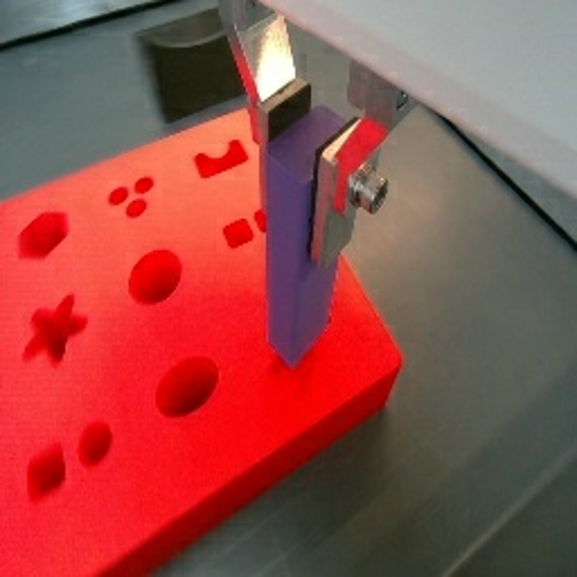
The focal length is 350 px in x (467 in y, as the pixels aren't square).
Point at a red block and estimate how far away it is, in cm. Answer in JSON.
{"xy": [145, 400], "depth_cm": 20.0}
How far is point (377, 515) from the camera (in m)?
0.22
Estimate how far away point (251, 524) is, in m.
0.22
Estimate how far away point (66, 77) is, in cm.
44.9
